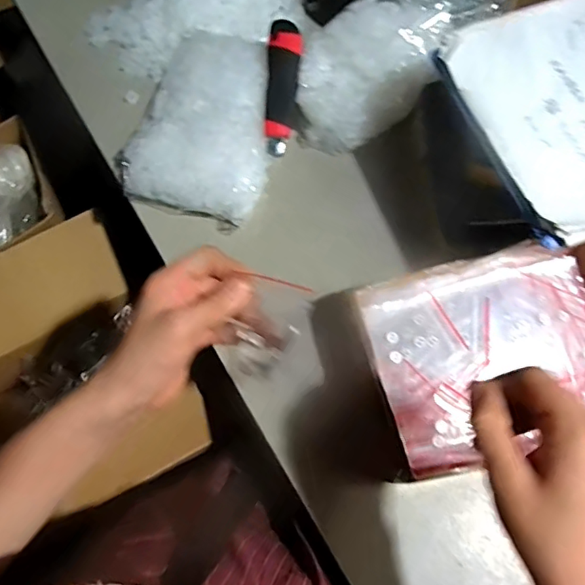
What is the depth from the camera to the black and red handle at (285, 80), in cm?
59.7
